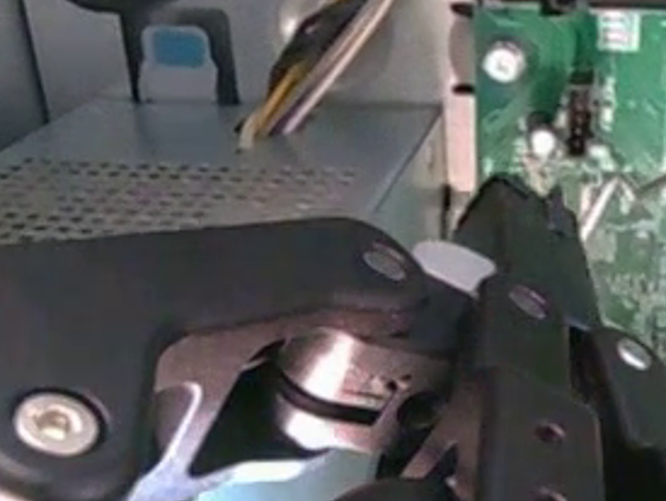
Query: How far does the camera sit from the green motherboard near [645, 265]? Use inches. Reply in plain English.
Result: 8.2 inches or so.
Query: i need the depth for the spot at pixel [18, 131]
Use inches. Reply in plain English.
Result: 9.7 inches or so.
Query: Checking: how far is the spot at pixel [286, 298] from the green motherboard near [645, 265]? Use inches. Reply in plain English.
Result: approx 5.2 inches
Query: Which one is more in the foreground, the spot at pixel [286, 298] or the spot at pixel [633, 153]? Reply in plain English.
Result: The closer one is the spot at pixel [286, 298].
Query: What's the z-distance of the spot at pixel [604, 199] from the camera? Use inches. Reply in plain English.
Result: 8.1 inches.
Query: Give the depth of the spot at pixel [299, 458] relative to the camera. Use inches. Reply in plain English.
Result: 4.4 inches.
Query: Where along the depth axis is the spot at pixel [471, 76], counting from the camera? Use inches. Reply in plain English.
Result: Maybe 8.4 inches.
